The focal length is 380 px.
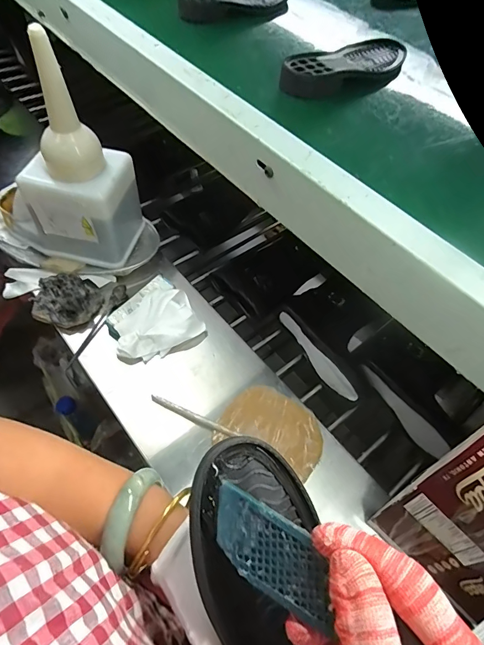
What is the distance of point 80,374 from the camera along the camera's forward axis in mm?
1040

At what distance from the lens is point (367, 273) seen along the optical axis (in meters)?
0.392

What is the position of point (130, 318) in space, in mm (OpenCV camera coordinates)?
(-190, -6, 651)

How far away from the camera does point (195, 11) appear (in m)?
0.608

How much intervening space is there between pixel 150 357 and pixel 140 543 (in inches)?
15.93

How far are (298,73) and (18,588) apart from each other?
1.896 ft

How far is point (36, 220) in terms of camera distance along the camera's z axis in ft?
2.194

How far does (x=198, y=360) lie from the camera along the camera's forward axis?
0.650m

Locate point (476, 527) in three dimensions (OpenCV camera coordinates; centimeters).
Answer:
(23.4, 20.5, 38.3)

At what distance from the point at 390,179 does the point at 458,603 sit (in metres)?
0.492

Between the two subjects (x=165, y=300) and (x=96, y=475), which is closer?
(x=96, y=475)

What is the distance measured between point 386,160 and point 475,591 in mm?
492

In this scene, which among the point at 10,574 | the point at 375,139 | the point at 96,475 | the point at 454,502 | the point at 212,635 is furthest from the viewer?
the point at 375,139

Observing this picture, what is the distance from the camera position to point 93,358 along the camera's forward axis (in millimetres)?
632

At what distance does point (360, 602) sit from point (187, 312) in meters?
0.535

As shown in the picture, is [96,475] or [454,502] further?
[454,502]

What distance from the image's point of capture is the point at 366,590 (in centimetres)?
16.0

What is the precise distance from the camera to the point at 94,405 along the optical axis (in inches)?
38.36

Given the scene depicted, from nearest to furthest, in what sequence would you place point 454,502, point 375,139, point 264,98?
1. point 454,502
2. point 375,139
3. point 264,98

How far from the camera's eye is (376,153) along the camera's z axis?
0.439 meters

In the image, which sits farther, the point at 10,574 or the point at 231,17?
the point at 231,17

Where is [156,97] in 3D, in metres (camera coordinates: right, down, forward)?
(-0.169, -0.444, 0.756)

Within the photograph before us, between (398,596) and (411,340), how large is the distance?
56.6 cm
